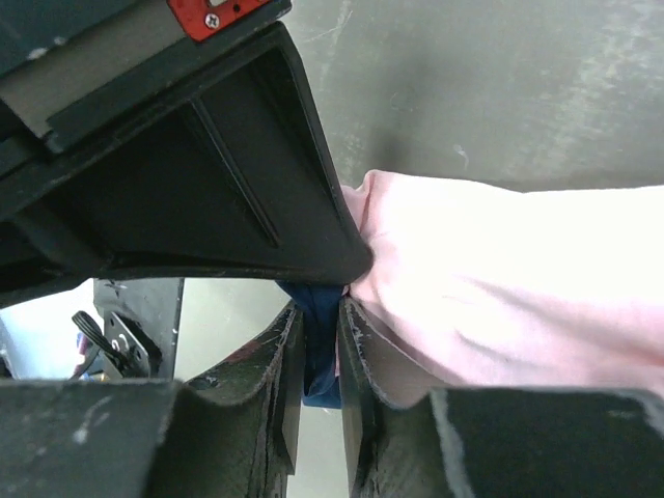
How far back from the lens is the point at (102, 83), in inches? Around 2.5 in.
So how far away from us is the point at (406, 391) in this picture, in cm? Around 7.0 cm.
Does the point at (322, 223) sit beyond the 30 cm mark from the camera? Nope.
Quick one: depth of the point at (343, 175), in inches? Around 5.7 in.
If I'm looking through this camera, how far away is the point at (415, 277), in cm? Around 12.8 cm.
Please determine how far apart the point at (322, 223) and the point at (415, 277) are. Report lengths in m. Around 0.035 m.
